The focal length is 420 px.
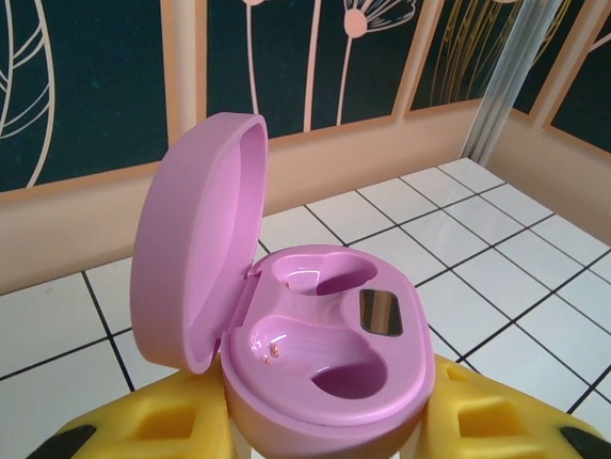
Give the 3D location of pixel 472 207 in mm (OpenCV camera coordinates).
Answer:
(275, -36, 686)

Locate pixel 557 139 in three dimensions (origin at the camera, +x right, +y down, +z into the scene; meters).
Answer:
(0.447, -0.160, 0.733)

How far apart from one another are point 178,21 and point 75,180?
0.591ft

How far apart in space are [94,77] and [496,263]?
53.0cm

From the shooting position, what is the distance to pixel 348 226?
0.595 metres

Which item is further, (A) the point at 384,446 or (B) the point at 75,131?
(B) the point at 75,131

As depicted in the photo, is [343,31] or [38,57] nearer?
[38,57]

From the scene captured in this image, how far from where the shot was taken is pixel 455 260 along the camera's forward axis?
0.573m

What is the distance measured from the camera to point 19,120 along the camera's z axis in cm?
35.2

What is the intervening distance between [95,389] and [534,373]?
1.429 ft

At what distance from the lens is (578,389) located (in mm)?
437

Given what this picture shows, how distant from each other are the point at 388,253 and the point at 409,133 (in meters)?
0.247

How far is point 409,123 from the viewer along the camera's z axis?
2.254 ft

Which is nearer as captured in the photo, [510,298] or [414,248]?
[510,298]

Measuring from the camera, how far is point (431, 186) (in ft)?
2.355

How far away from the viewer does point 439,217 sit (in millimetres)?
649

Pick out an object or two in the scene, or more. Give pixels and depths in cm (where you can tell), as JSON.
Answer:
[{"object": "pink-purple oval plastic charging case", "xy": [321, 344], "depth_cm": 8.2}, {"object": "lid", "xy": [193, 248]}]

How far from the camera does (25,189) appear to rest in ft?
1.269
